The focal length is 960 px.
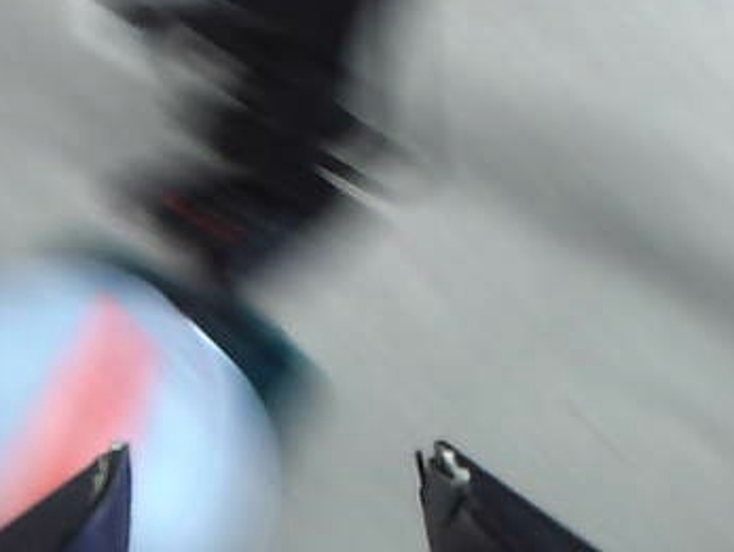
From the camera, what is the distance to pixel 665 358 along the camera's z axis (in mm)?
530

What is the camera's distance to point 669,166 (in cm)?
62.5

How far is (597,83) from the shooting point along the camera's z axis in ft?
2.209

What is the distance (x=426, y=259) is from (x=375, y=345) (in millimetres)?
70

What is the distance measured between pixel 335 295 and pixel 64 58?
11.35 inches

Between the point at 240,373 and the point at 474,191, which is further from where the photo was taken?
the point at 474,191

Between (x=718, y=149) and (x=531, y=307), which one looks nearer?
(x=531, y=307)

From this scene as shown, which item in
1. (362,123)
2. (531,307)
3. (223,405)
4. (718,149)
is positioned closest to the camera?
(362,123)

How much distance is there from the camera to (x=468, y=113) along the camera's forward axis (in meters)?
0.650

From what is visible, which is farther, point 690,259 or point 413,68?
point 413,68

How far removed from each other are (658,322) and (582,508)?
127mm

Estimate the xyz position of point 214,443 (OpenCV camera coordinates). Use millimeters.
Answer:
(-75, 83, 471)

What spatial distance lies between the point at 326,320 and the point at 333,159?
169mm

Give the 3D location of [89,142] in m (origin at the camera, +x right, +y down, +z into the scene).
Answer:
(-0.182, -0.088, 0.618)

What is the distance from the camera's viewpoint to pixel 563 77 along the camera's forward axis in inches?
26.66

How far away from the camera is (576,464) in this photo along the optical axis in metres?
0.486

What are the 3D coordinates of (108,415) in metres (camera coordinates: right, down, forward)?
(-0.131, 0.071, 0.479)

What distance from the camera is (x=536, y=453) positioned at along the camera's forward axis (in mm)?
488

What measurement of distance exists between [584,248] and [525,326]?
0.234 ft

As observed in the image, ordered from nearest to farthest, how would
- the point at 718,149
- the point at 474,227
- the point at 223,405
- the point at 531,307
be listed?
1. the point at 223,405
2. the point at 531,307
3. the point at 474,227
4. the point at 718,149

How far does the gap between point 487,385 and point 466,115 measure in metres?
0.215

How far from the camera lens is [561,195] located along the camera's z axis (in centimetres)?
60.5

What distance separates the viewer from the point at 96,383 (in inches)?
19.30
